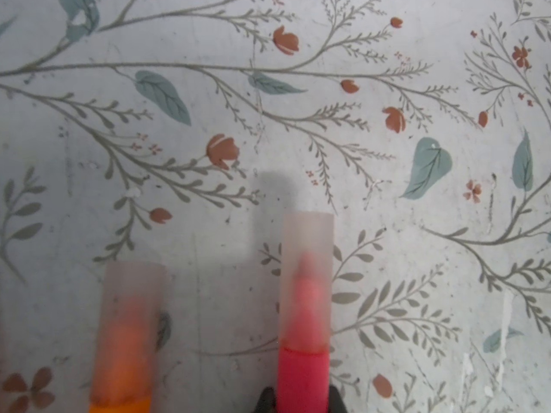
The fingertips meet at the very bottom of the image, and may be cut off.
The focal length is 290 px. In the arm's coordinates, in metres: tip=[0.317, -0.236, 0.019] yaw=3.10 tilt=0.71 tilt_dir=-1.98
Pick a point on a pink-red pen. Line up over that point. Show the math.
Pink-red pen: pixel (302, 409)
Spot straight below the gripper: (297, 400)
Gap right in the picture: about -0.004 m
Gap up in the picture: about 0.003 m
Picture right, in the arm's axes = (cos(yaw), sin(yaw)) = (cos(3.10), sin(3.10)) = (-0.999, 0.042)
Picture up, in the arm's axes = (-sin(yaw), cos(yaw)) = (-0.042, -0.999)
Move = gap right * picture right + gap up * picture up = -0.004 * (-0.999, 0.042) + 0.003 * (-0.042, -0.999) = (0.004, -0.003) m
Target = tip + move = (0.317, -0.236) + (0.004, -0.003) = (0.321, -0.239) m
Length of the move = sqrt(0.004^2 + (-0.003)^2) = 0.005 m
Lined up already (within 0.02 m)? 0.005 < 0.02, so yes
